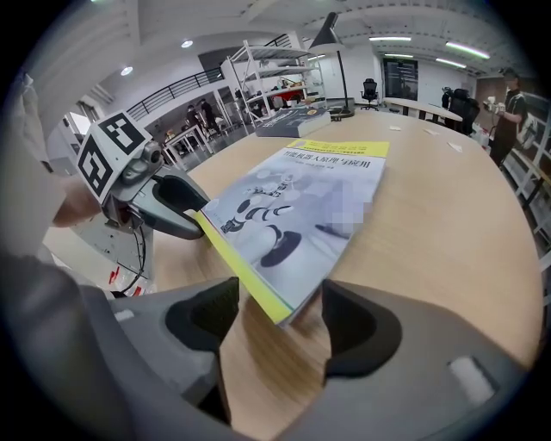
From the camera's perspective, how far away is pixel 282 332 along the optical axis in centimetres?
8.5

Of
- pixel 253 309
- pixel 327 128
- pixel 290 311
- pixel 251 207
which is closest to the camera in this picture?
pixel 290 311

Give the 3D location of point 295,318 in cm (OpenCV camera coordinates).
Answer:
(1.3, 8.2, 9.0)

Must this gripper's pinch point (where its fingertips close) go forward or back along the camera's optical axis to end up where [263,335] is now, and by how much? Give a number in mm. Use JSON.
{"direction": "back", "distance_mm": 20}

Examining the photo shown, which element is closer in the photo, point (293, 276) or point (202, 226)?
point (293, 276)

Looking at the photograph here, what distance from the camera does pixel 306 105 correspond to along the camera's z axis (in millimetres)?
2365

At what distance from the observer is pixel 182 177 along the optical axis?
17.8 centimetres

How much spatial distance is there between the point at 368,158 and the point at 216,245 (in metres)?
0.241

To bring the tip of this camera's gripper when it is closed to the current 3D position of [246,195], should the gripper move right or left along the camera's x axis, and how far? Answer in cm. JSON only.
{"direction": "left", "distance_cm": 4.0}

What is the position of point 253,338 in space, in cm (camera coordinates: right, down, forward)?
(-2.2, 10.2, 8.6)

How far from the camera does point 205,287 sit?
6.8cm

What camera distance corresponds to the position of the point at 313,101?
2389 mm

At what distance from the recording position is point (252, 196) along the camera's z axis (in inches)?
6.97

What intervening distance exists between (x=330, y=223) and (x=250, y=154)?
34.8 centimetres

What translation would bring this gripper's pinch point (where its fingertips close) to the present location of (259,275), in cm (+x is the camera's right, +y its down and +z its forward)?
(-1.0, -0.3, 0.1)

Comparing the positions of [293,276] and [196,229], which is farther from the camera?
[196,229]

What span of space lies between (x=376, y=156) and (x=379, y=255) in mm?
151

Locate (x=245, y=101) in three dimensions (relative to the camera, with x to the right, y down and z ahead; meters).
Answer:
(-0.636, -2.191, 1.943)

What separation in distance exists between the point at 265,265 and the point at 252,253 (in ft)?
0.064

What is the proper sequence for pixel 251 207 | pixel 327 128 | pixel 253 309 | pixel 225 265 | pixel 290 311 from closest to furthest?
pixel 290 311
pixel 253 309
pixel 225 265
pixel 251 207
pixel 327 128

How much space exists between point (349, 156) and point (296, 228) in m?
0.152

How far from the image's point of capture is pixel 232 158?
1.325 feet

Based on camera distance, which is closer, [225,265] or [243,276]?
[243,276]

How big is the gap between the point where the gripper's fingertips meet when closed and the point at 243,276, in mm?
27

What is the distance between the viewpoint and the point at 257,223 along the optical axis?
0.478 feet

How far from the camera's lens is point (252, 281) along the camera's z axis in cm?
10.5

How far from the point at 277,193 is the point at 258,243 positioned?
0.240ft
